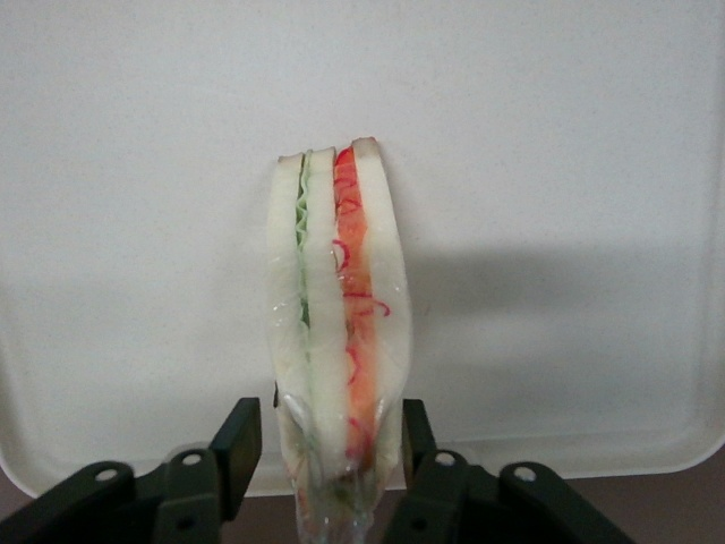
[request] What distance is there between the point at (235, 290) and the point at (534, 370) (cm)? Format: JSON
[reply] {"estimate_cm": 15.6}
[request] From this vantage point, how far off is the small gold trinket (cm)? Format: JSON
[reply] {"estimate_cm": null}
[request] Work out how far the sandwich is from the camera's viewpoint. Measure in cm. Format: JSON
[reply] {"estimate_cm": 15.1}
